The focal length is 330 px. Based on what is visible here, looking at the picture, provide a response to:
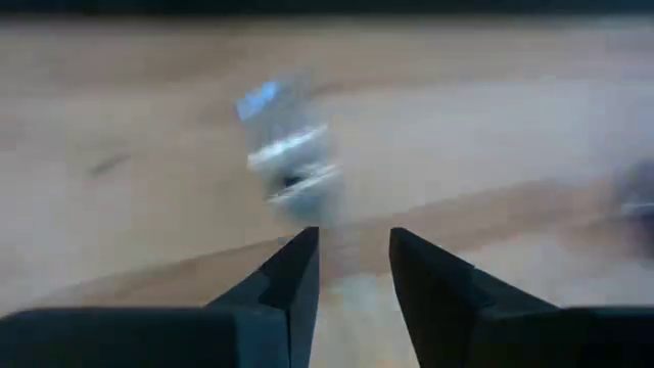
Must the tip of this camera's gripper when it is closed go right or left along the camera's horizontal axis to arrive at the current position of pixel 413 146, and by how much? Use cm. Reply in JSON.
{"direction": "right", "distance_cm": 3.2}

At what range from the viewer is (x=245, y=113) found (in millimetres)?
139

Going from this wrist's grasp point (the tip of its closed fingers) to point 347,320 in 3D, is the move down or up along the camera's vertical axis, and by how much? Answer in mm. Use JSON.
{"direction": "down", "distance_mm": 44}

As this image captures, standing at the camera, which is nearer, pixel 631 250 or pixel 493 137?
pixel 493 137

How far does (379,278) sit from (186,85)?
12.2 centimetres

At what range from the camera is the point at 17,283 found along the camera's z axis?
115mm

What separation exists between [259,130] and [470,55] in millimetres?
120

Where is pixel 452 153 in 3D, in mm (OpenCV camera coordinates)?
(64, -17, 173)

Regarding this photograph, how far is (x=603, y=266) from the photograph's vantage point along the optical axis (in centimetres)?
21.5

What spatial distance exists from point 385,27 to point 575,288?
0.647 ft

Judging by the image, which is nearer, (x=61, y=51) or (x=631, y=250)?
(x=61, y=51)

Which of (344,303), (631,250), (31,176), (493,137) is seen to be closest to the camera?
(31,176)

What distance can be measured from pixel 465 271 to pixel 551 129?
16.8 centimetres

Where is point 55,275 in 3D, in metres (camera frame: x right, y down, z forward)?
(-0.099, 0.032, 0.119)

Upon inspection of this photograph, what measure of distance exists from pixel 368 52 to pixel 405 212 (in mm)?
79

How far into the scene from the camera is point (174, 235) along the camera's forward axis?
13.1 cm

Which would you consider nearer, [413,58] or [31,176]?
[31,176]

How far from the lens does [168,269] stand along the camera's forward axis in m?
0.131

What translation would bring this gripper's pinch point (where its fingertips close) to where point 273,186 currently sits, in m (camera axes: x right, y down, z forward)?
(-0.034, -0.019, 0.034)

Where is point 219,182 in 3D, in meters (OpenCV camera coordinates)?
(-0.045, -0.002, 0.136)

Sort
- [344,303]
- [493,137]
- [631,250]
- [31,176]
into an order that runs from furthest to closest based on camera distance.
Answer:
[631,250] > [493,137] > [344,303] > [31,176]

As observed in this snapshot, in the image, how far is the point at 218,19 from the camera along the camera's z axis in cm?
13.4

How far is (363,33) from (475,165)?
0.091 meters

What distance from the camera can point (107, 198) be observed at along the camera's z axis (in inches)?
4.85

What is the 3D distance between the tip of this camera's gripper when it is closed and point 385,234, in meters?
0.055

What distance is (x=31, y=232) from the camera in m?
0.116

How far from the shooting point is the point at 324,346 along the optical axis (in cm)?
15.3
